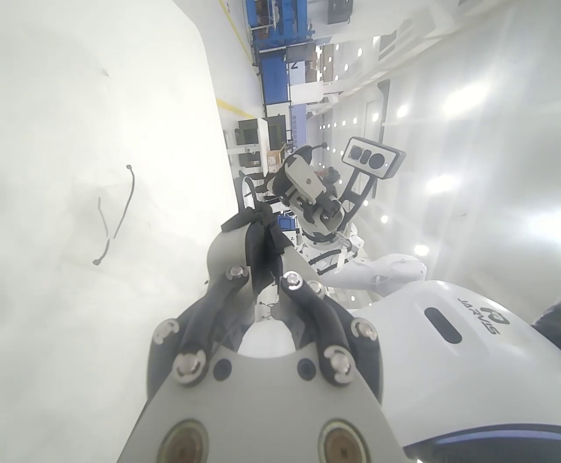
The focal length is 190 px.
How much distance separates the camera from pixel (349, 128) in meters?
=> 6.23 metres
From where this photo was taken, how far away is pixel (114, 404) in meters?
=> 0.24 metres
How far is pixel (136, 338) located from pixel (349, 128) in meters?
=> 7.37 metres
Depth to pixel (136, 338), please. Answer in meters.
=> 0.28 metres
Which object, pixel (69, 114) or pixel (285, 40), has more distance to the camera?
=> pixel (285, 40)
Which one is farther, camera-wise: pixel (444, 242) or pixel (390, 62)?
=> pixel (390, 62)
